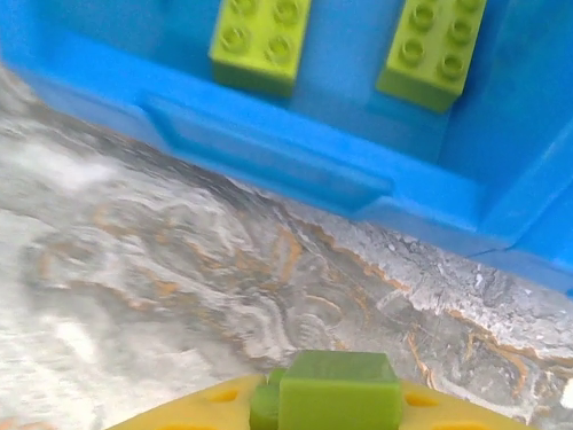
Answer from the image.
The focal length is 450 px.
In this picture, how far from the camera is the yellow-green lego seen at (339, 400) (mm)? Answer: 73 mm
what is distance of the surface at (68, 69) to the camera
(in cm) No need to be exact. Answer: 13 cm
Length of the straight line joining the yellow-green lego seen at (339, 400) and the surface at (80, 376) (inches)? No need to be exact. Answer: 5 in
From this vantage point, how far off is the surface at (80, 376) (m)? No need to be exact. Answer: 0.16 m
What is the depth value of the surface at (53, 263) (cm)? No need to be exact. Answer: 17 cm
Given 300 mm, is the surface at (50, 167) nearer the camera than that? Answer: Yes
